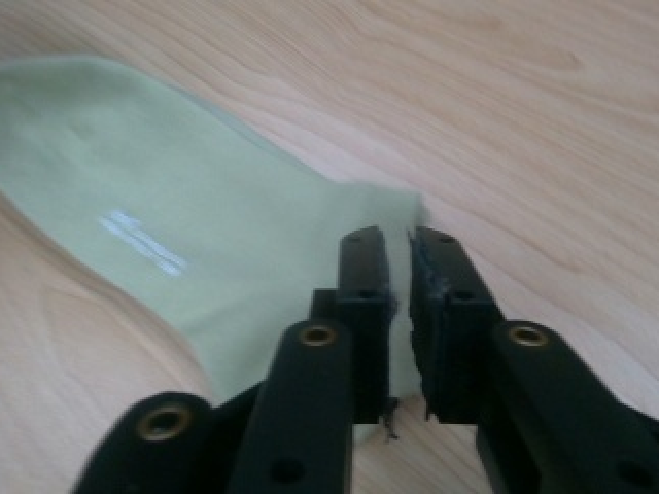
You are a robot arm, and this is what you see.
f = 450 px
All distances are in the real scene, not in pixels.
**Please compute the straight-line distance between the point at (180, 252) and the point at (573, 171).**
155 mm

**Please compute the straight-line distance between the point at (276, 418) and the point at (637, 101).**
209 mm

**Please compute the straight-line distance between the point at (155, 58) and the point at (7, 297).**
126 mm

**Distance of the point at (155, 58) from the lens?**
219 mm

